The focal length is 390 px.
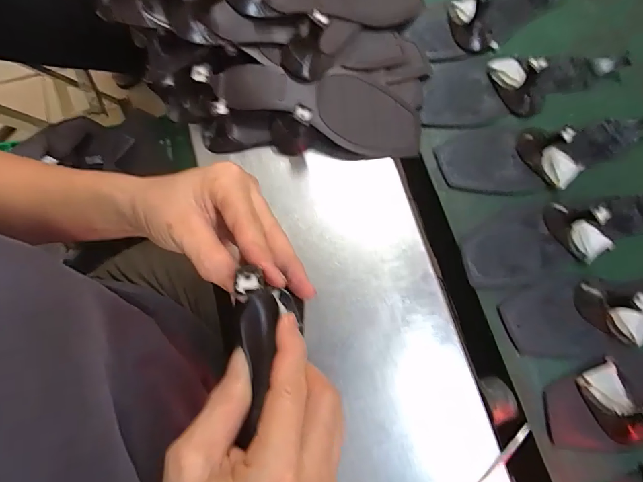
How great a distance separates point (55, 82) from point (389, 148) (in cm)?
128.6

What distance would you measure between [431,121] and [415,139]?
0.04 meters

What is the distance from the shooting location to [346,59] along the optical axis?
1.356 ft

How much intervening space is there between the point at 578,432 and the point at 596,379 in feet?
0.17

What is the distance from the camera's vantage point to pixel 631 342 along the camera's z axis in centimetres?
36.0

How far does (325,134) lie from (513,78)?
231 millimetres

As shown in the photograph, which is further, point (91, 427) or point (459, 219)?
point (459, 219)

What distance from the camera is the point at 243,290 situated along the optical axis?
22.4 cm

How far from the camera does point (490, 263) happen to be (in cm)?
39.2

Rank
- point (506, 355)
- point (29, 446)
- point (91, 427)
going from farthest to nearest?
1. point (506, 355)
2. point (91, 427)
3. point (29, 446)

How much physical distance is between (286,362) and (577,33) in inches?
20.20

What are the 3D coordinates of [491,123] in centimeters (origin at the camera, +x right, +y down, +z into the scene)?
(19.2, -13.2, 43.5)

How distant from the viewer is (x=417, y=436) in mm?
331

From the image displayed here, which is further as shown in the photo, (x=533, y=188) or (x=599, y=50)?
(x=599, y=50)

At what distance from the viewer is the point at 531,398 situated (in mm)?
356

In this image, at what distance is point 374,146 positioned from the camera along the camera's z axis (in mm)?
404

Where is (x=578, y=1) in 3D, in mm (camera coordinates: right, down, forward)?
(311, -290, 468)

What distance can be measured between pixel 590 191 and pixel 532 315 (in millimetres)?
154

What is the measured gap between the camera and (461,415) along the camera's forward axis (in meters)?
0.33

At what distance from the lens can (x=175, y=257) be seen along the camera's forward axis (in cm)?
47.9

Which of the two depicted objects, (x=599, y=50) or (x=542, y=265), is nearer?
(x=542, y=265)

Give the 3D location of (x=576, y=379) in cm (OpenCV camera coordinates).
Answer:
(24.1, 13.1, 35.4)

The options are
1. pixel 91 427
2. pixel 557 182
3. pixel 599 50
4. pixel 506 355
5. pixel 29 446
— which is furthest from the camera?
pixel 599 50
